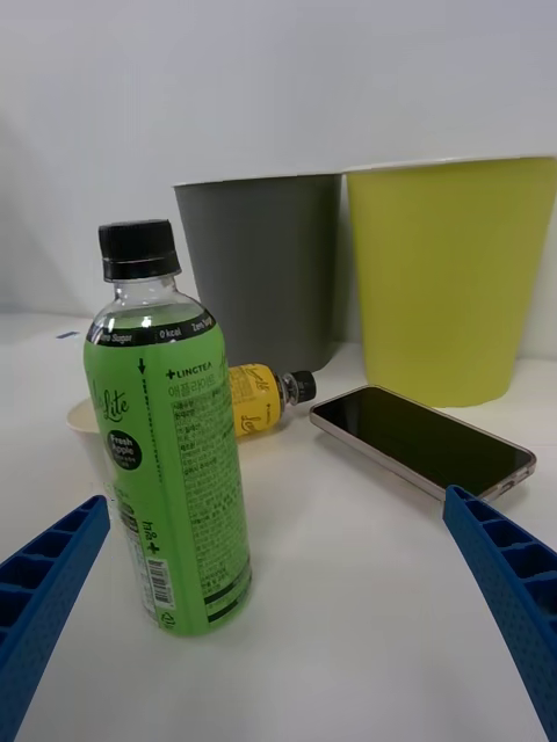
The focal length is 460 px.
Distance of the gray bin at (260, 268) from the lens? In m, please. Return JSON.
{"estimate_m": 0.491}

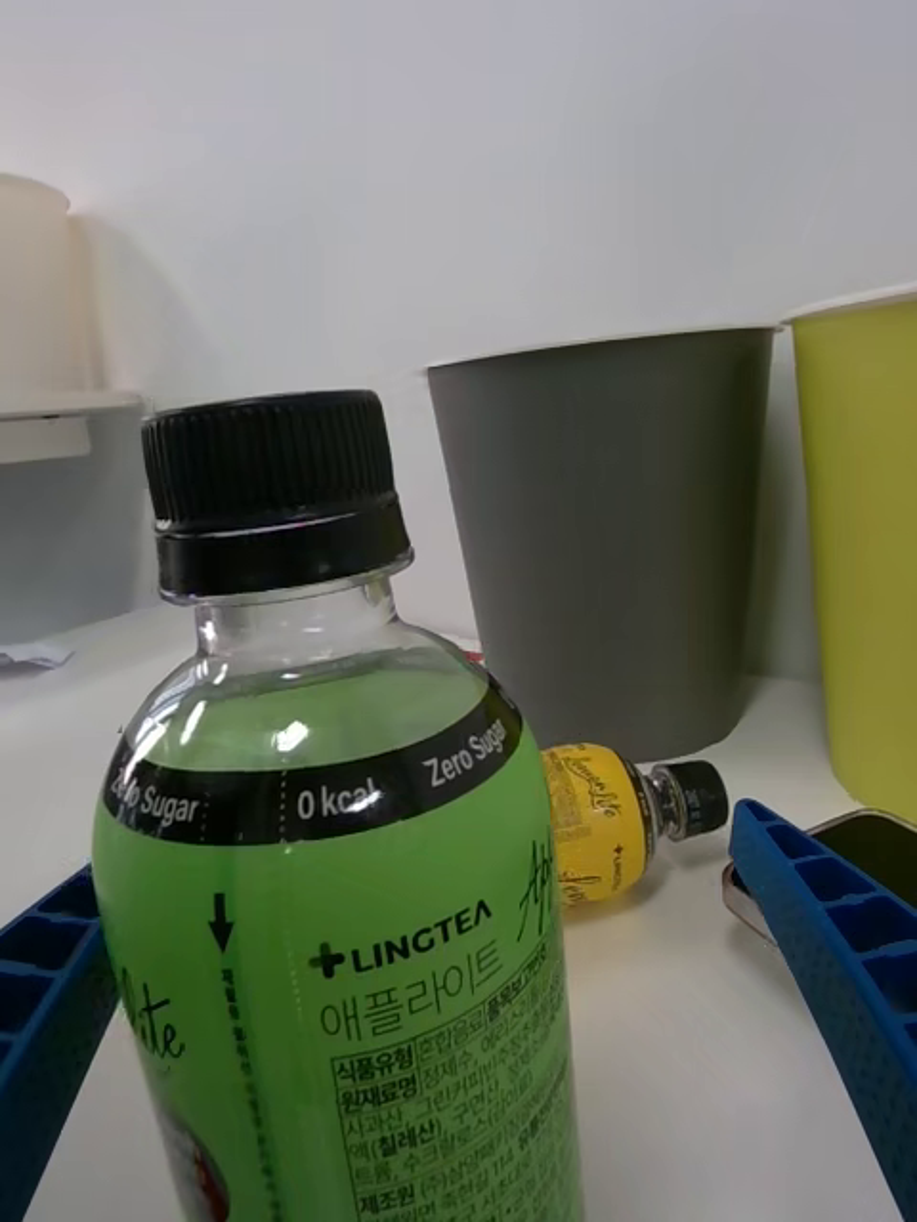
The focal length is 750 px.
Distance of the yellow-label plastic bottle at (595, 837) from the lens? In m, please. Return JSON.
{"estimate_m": 0.289}

